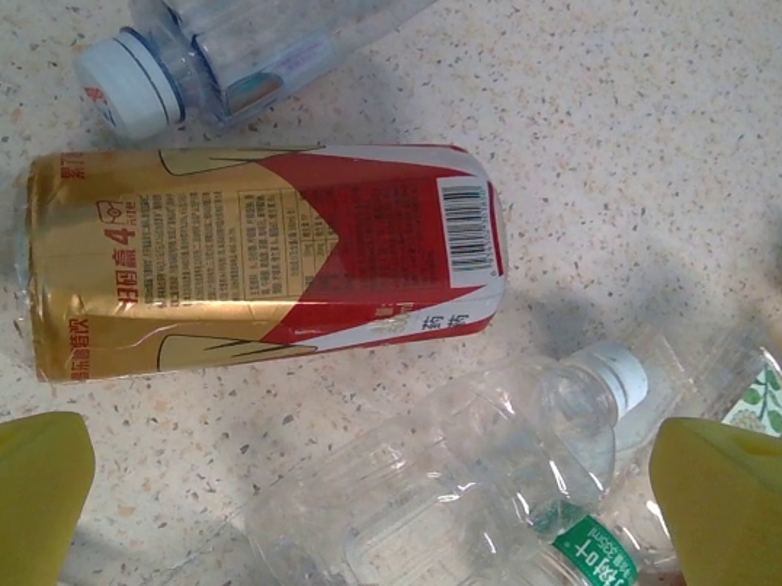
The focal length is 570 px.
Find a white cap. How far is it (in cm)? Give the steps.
Location: (121, 76)
Edges: (98, 107), (160, 67)
Span in the image = √((160 - 98)² + (107 - 67)²) = 74 px
Real span ≈ 2.3 cm
Depth = focal length · real span / span in the image = 570 · 2.3 / 74 = 17.7 cm
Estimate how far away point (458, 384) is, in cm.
24.4
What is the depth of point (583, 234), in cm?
28.3
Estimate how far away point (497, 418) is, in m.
0.250
